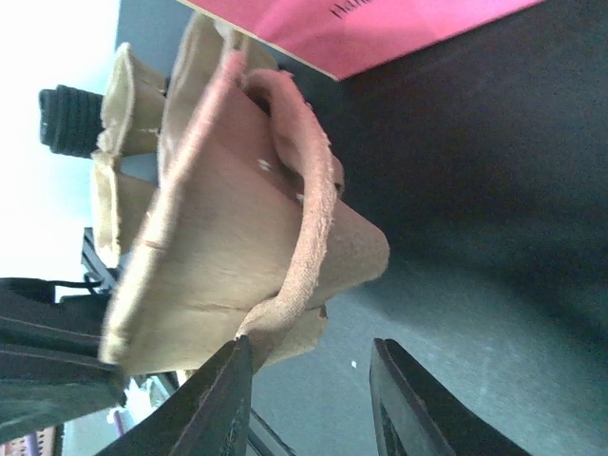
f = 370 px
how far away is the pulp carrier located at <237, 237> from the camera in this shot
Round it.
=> 3 inches
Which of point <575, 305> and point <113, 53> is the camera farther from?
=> point <113, 53>
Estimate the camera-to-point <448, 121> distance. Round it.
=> 5 inches
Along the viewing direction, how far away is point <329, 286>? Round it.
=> 4 inches
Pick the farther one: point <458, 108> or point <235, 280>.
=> point <458, 108>
